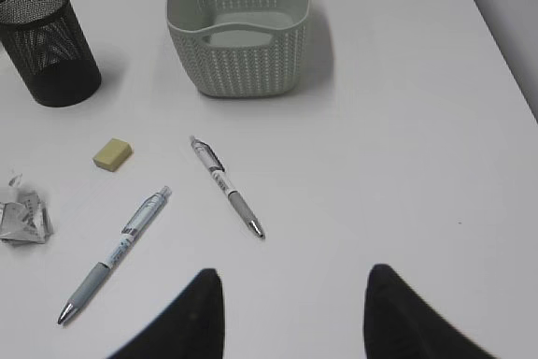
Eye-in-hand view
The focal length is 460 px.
Suppose a robot drags the eraser a little to the right. Relative to the image, is that away from the centre or toward the centre?
Answer:
toward the centre
In a right-to-left scan of the image, is the eraser met after or before the midpoint?
Answer:
after
